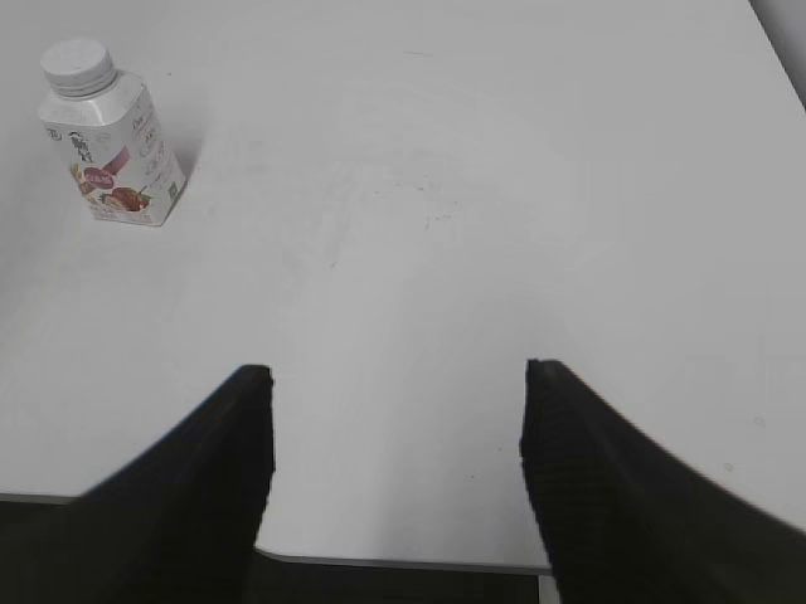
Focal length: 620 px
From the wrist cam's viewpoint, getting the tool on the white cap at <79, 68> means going up.
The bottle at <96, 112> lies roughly 0.351 meters from the fingertips.
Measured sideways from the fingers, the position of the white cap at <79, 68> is 0.185 meters left.
